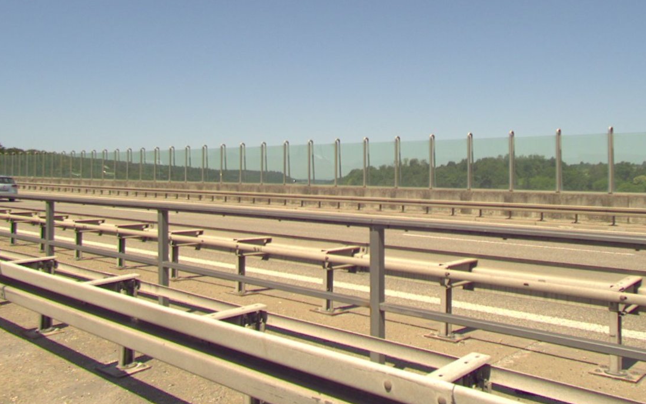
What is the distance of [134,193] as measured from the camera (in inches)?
1692

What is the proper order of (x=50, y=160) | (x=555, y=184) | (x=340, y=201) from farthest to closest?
(x=50, y=160) > (x=340, y=201) > (x=555, y=184)

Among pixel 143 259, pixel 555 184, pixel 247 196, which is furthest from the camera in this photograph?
pixel 247 196

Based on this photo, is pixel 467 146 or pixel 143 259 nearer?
pixel 143 259

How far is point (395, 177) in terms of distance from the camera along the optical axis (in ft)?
94.3

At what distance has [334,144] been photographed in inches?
1236

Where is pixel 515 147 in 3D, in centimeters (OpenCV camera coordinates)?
(815, -224, 2451)

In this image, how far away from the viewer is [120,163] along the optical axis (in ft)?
155

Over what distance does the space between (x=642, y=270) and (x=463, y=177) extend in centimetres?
1580

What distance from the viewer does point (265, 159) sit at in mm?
35645

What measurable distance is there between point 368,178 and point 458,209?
655 centimetres

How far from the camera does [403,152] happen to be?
93.1 ft

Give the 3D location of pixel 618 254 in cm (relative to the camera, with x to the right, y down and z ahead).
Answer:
(644, 110, 1273)

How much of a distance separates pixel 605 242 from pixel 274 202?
19.7m

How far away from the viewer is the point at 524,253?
42.2 feet

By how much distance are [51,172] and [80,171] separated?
594cm

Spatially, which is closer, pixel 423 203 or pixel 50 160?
pixel 423 203

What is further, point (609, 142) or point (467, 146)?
point (467, 146)

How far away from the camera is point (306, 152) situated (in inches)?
1290

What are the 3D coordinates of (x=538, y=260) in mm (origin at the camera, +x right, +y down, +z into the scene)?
(4210, 1099, 11489)

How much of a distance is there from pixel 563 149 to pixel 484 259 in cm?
1322

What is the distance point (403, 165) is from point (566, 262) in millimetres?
17619

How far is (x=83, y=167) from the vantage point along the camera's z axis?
171 ft
